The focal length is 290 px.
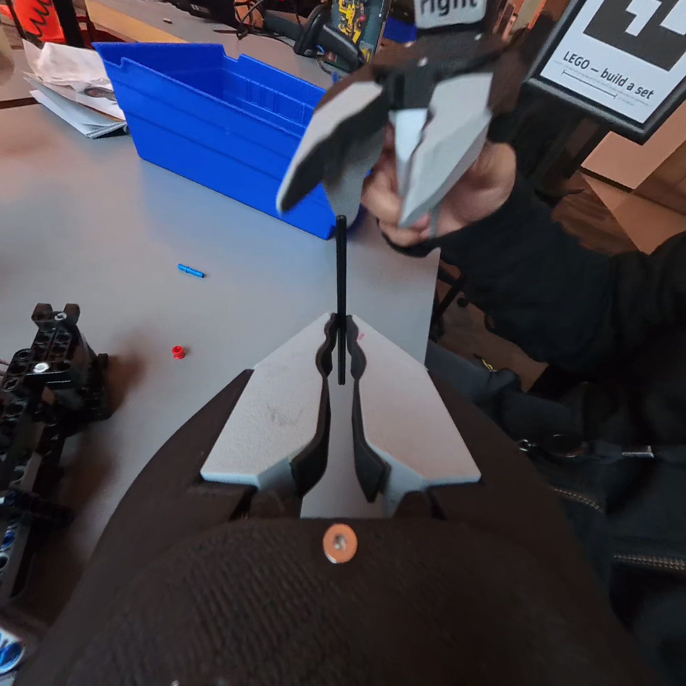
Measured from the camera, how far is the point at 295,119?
451mm

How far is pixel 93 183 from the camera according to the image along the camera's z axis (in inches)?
12.33

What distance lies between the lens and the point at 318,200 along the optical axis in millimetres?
327

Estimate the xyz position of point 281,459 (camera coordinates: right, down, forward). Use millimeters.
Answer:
(-15, 27, 67)

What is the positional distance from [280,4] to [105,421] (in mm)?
3503

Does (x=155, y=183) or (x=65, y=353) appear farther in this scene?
(x=155, y=183)

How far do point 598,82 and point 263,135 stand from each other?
0.621 metres

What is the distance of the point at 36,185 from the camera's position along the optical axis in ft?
0.948

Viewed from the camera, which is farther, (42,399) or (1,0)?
(1,0)

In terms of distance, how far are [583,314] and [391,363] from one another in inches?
11.88

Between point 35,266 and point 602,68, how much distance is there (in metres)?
0.849

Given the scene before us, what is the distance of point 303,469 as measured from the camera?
70 mm

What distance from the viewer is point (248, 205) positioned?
0.367 metres

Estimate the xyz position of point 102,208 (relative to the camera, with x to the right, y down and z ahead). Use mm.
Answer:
(-245, -137, 293)

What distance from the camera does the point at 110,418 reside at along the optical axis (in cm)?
18.0

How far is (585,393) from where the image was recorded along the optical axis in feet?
0.907

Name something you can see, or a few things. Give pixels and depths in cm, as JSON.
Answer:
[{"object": "thin black axle", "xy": [341, 274], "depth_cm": 12.8}]
